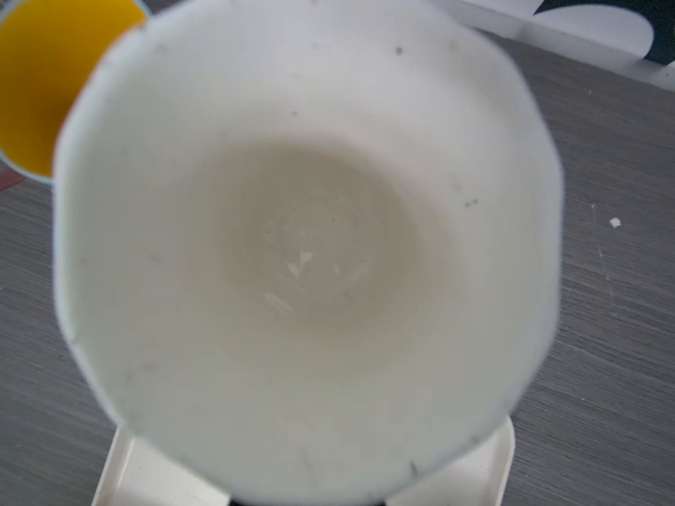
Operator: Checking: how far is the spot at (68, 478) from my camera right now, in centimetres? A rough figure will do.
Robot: 22
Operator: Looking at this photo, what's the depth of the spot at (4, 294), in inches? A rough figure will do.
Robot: 9
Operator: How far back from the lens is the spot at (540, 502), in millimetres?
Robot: 222
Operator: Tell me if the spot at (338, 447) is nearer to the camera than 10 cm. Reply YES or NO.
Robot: YES
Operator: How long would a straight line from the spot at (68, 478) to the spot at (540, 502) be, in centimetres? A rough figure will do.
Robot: 35
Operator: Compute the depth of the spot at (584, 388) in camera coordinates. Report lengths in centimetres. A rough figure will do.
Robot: 23
